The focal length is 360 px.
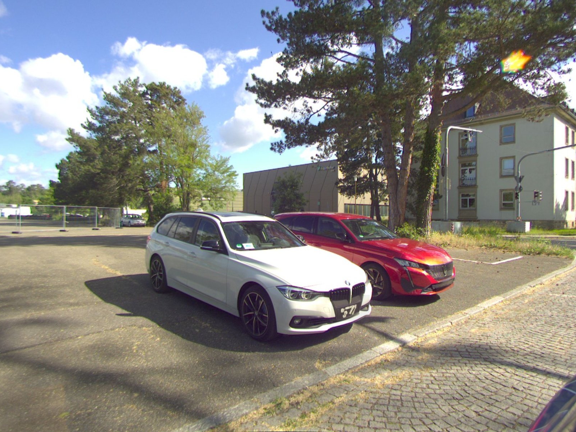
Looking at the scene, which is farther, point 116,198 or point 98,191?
point 98,191

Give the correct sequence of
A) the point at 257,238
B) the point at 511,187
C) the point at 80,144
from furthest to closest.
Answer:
the point at 80,144
the point at 511,187
the point at 257,238

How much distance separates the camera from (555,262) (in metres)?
11.2

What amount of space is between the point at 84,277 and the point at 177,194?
34053 millimetres

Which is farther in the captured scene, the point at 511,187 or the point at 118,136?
the point at 118,136

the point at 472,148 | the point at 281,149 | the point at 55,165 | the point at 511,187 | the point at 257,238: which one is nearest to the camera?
the point at 257,238

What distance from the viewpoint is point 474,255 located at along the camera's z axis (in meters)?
12.6

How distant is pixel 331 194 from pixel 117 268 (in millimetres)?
51488

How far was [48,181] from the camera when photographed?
66.3m

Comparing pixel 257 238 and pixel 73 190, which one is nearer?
pixel 257 238

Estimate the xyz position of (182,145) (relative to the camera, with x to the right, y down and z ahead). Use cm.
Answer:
(-1205, -773, 4062)

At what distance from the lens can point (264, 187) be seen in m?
71.9

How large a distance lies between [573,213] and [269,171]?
156 ft

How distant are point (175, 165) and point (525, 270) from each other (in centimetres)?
3654

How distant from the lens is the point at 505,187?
129 feet

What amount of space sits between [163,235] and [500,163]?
42.2 meters

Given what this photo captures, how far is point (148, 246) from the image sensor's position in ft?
22.4

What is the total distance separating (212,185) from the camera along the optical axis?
4032 centimetres

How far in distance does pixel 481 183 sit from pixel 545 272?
35.5 m

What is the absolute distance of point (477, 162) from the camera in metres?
41.3

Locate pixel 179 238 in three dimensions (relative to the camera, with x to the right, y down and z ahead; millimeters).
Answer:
(-1797, 365, 5922)

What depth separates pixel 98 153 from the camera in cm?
4671

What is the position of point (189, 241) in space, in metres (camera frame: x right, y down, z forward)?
(-1.57, 0.38, 5.69)
